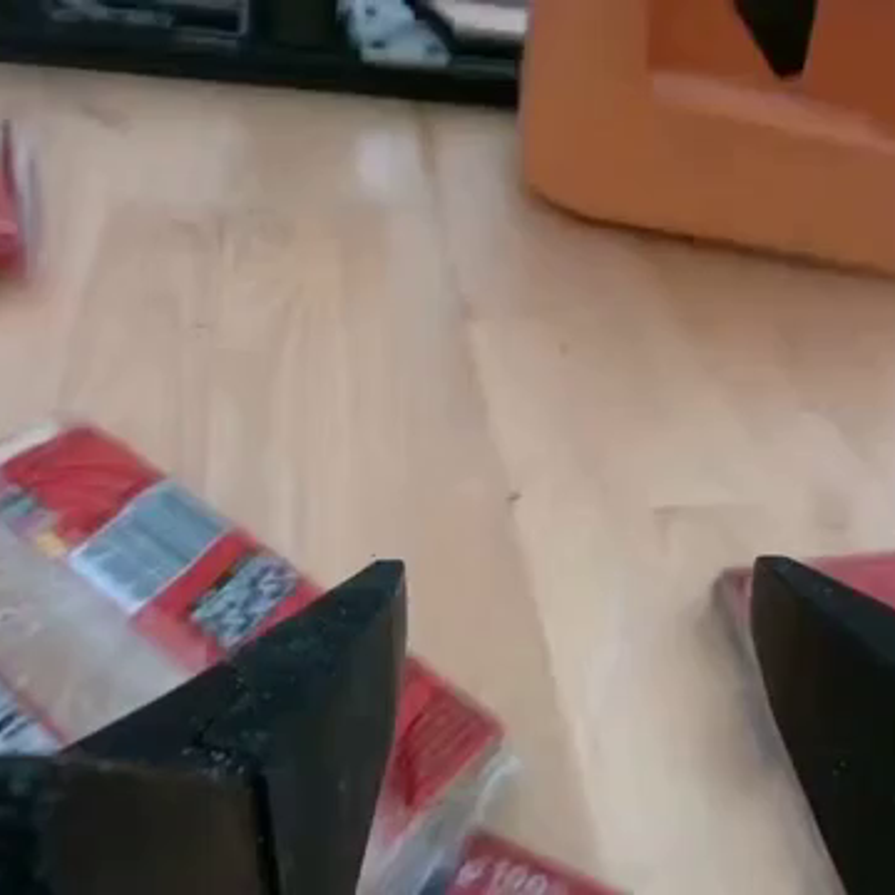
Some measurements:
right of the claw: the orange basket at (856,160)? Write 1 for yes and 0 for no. 1
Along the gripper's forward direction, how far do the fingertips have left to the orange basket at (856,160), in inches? Roughly 11 inches.
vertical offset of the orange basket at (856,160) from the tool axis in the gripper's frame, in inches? I'd say 2 inches up.
